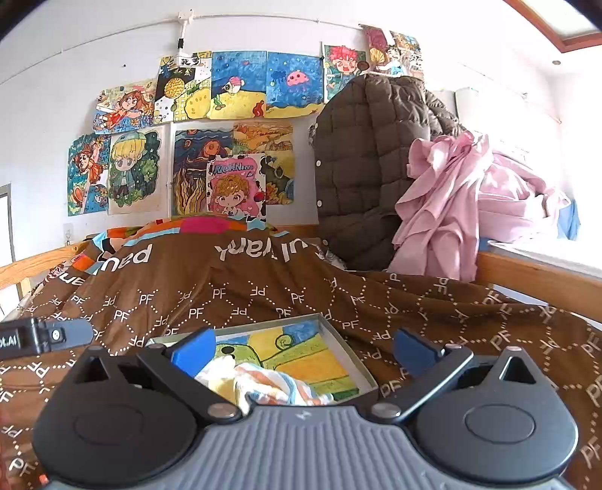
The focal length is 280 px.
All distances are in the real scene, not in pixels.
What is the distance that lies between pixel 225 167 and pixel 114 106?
65.2 centimetres

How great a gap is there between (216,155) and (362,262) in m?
0.75

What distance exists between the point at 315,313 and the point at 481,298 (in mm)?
344

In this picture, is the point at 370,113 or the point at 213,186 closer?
the point at 370,113

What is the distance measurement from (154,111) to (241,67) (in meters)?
0.44

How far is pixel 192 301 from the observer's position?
1.911ft

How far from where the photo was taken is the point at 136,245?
70.5 cm

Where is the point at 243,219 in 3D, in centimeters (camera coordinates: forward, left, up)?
(87.3, 19.5, 13.3)

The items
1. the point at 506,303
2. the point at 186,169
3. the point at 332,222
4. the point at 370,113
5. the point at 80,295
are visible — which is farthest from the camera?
the point at 186,169

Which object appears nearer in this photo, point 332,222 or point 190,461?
point 190,461

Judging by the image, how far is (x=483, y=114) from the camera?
4.173 feet

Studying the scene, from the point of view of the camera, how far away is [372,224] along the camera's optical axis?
29.75 inches

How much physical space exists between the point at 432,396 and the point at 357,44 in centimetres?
159.0

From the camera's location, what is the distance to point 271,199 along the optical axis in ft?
3.82

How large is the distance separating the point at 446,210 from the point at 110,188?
126.1 centimetres

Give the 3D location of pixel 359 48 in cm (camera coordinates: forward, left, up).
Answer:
(112.0, -28.6, 110.7)

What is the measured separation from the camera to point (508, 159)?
550mm

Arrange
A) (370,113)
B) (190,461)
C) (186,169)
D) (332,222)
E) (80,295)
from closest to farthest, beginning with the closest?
(190,461), (80,295), (370,113), (332,222), (186,169)

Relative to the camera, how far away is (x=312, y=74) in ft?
3.60

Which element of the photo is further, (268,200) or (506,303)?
(268,200)

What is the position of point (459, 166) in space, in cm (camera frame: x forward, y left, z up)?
(53.8, -35.2, 21.5)

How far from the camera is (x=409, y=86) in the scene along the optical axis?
72.2cm

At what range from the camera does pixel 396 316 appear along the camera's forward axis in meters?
0.49
